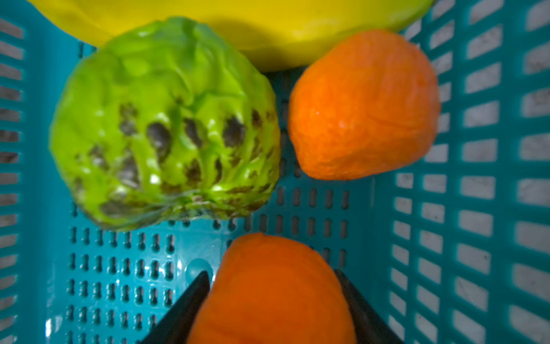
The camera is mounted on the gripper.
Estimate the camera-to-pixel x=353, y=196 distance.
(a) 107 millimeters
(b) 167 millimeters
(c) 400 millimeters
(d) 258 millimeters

(a) 107 millimeters

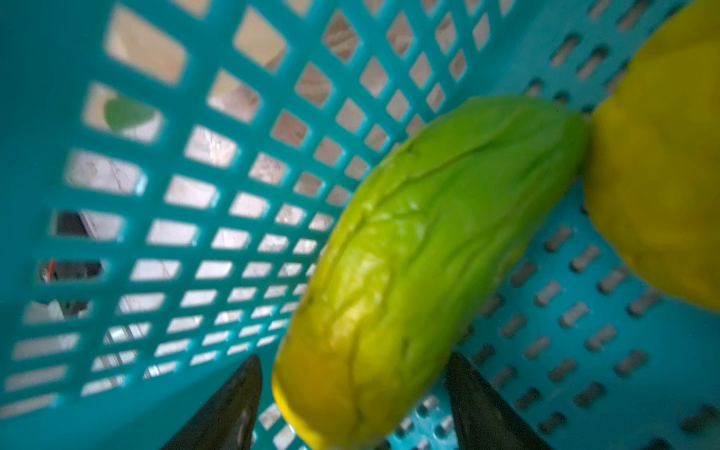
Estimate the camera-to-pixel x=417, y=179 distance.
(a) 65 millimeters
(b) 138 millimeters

(a) 65 millimeters

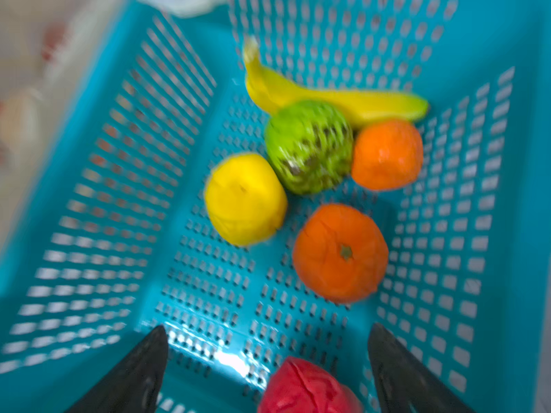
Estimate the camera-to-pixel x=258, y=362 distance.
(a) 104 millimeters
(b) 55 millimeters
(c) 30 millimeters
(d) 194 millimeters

(d) 194 millimeters

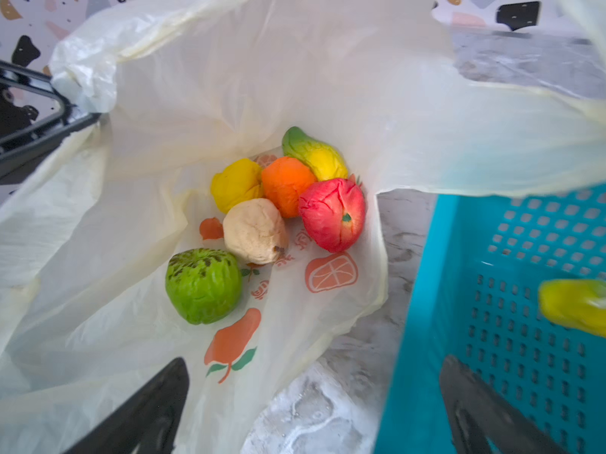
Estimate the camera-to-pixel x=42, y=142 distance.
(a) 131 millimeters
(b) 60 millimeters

(a) 131 millimeters

